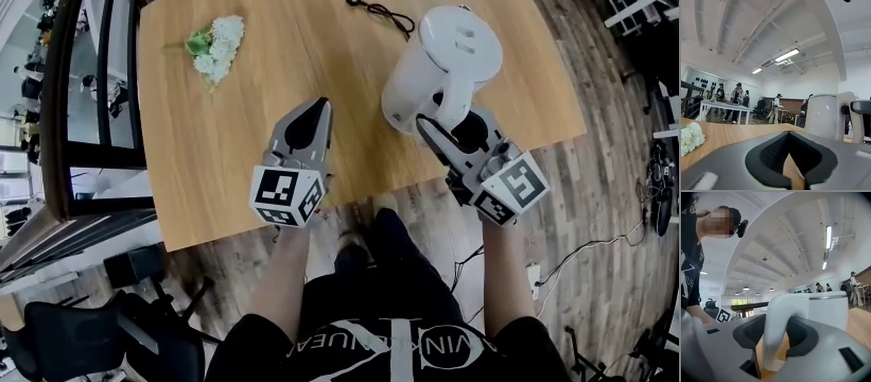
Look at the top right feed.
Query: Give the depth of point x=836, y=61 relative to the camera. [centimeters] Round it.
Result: 140
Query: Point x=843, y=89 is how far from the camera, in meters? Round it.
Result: 2.12
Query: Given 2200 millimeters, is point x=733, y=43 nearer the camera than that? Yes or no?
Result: No
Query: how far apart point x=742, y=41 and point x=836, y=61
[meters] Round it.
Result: 4.06
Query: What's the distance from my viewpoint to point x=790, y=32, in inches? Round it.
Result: 91
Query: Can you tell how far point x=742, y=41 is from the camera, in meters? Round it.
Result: 3.21
